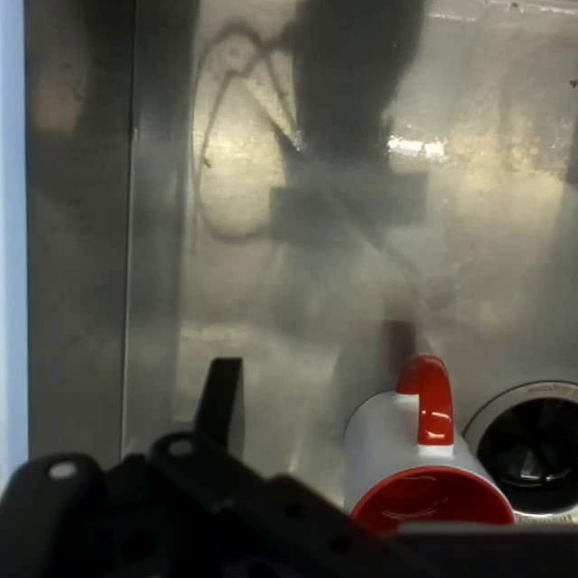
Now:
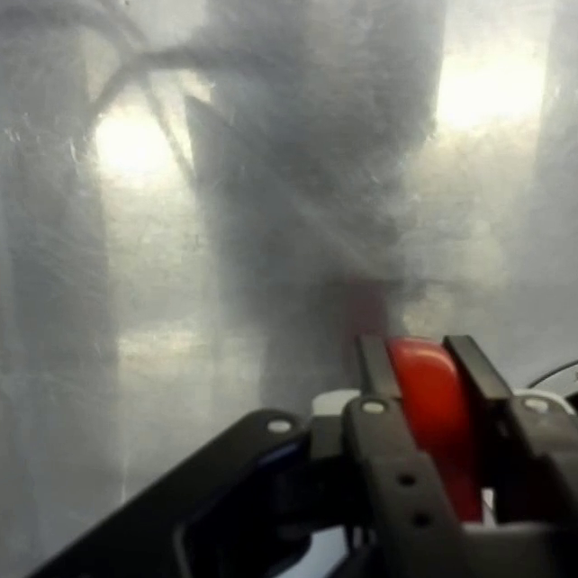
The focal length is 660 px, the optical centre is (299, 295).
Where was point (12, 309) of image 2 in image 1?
[236, 312]
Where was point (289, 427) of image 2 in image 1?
on the gripper
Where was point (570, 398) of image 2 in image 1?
[524, 402]
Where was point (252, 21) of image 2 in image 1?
[388, 190]
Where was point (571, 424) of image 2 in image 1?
on the gripper
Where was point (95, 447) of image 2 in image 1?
[262, 392]
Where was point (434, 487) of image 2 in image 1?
on the gripper
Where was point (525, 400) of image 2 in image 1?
on the gripper
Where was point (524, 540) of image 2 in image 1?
on the gripper
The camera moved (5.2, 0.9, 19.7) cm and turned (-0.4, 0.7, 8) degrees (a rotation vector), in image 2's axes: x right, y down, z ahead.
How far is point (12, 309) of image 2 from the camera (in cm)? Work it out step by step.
In image 1: (236, 312)
Lens distortion: small
Corrected for the turn = (236, 312) rotated by (0.4, -0.7, -8) degrees = (231, 317)
Shift in x = 231 − 12 = 219 px
Pixels from centre = 231 − 299 = -68 px
Depth = (focal length × move right − pixels from centre × move ahead) ÷ shift = (660 × 5.2 − (-68) × 19.7) ÷ 219 = (3432 − (-1339.6)) ÷ 219 = 4771.6 ÷ 219 = 21.8 cm
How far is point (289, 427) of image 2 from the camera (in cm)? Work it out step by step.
In image 1: it moves with the camera, so can't triangulate
Depth ≈ 12.0 cm
